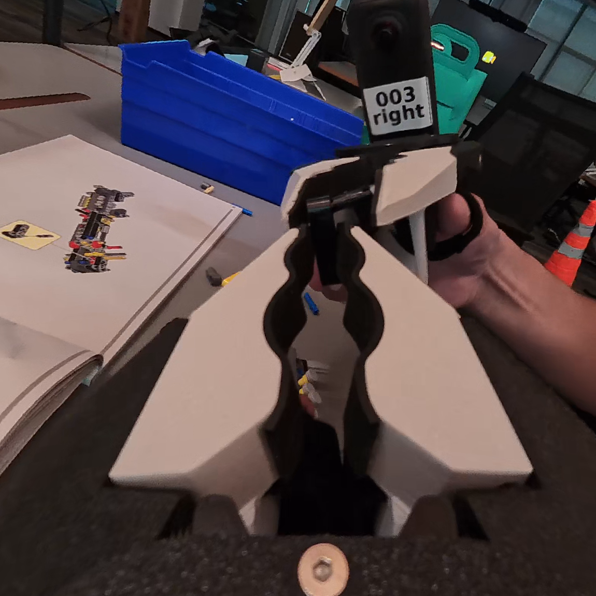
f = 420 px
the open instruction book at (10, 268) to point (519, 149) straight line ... 1355 mm
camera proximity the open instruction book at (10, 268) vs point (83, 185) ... the open instruction book at (10, 268)
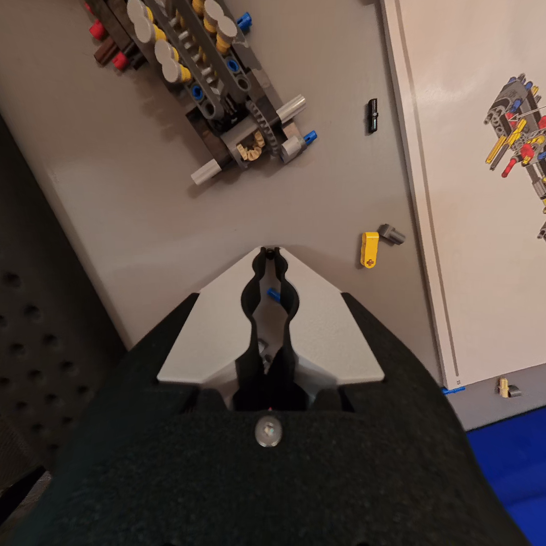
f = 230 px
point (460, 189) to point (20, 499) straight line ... 811 mm
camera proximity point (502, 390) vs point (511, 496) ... point (511, 496)
